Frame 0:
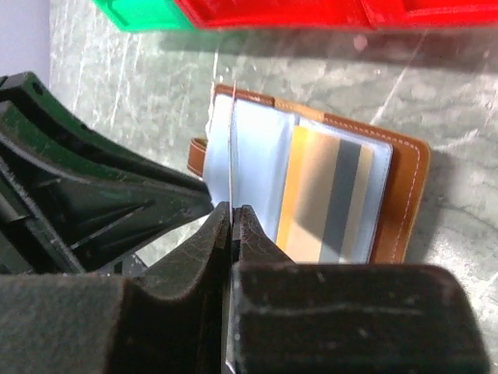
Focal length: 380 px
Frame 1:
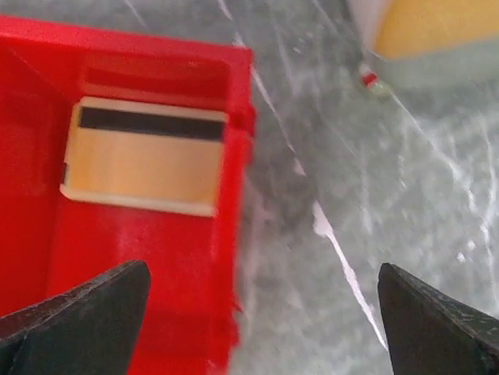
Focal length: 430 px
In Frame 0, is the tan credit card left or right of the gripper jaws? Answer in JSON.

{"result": "right"}

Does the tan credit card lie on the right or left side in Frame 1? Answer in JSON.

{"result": "left"}

